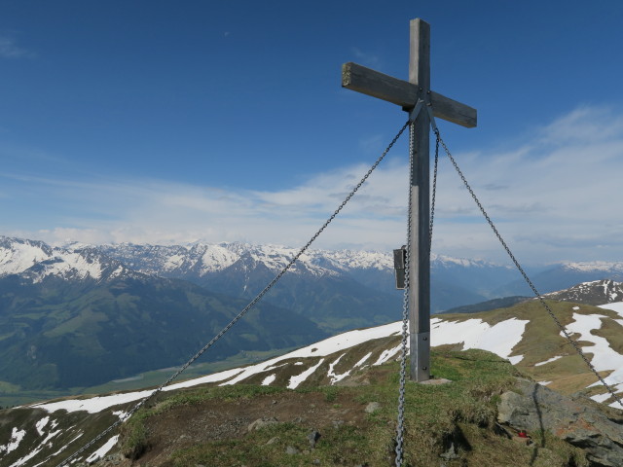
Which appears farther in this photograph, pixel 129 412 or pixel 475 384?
pixel 475 384

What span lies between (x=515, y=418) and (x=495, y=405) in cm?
77

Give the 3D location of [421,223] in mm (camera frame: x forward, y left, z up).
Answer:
(12750, -3669, 342)

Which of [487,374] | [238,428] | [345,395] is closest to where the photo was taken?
[238,428]

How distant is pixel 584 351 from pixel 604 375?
19.5 meters

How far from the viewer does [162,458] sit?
10.2m

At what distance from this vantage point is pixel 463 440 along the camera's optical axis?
10.7 meters

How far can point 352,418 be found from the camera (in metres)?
11.8

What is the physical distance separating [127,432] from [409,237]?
492 inches

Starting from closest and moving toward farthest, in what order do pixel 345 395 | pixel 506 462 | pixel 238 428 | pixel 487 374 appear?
pixel 506 462, pixel 238 428, pixel 345 395, pixel 487 374

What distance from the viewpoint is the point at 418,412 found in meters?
11.3

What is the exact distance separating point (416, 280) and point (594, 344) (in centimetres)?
6543

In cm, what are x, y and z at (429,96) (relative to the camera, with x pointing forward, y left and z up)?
(1309, -407, 470)

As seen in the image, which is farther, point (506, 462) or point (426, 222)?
point (426, 222)

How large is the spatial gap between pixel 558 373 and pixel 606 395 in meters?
20.5

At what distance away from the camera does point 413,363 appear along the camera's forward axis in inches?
532

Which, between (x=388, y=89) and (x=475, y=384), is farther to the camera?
(x=475, y=384)

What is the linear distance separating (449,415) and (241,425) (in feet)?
21.6

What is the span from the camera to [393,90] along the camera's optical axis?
1188cm

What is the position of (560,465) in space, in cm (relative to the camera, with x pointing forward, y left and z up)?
(1054, -689, -643)

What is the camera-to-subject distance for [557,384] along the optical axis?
118ft

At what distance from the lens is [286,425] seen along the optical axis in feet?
37.5

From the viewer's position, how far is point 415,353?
1327cm
